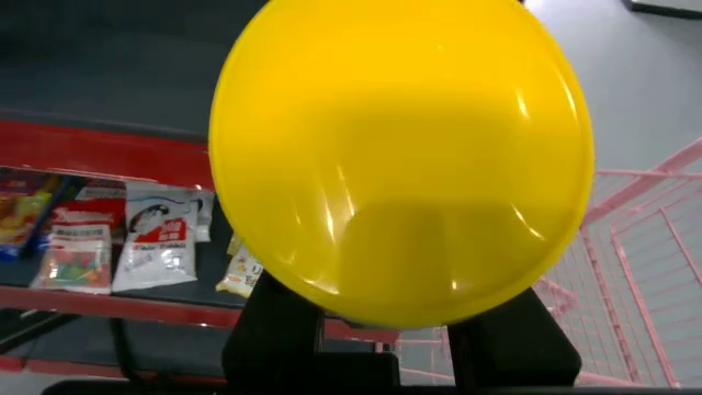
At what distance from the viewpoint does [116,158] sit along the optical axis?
0.924 ft

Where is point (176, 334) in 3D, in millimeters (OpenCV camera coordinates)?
(-474, 367, 970)

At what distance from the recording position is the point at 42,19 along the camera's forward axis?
0.368 metres

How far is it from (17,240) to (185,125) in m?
0.579

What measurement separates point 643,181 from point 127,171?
0.799m

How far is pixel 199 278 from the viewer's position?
649 mm

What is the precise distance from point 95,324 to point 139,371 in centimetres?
18.0

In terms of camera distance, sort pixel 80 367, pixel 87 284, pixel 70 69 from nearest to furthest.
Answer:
pixel 70 69, pixel 87 284, pixel 80 367

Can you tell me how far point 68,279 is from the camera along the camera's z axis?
61.7cm

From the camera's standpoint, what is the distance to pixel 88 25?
0.369m

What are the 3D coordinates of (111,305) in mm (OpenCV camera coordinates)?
(-421, 188, 628)

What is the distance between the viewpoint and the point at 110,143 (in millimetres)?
278

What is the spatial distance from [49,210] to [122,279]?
20.6 cm

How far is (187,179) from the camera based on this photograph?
287 mm

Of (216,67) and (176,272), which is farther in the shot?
(176,272)

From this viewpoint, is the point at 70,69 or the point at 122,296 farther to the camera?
the point at 122,296

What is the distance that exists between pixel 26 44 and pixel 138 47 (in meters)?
0.098

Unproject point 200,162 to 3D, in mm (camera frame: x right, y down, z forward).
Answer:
(-119, -28, 283)

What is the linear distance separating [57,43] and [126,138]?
164mm

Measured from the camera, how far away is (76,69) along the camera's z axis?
0.323m

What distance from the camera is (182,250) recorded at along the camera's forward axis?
2.114 ft

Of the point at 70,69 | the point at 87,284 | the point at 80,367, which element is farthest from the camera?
the point at 80,367

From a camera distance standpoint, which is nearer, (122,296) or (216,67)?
(216,67)
